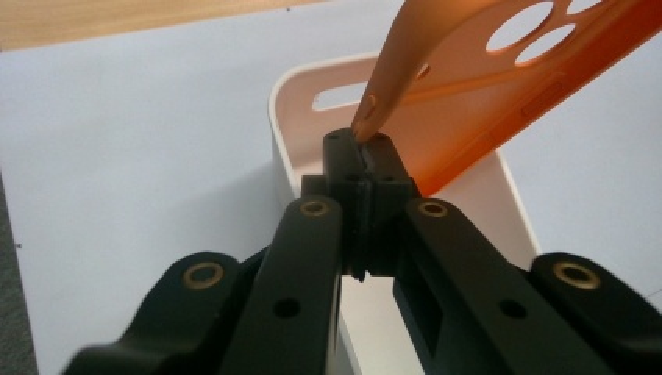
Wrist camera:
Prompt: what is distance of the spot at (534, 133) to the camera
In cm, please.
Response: The depth is 27.2 centimeters.

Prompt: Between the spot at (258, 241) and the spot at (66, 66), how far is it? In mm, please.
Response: 166 millimeters

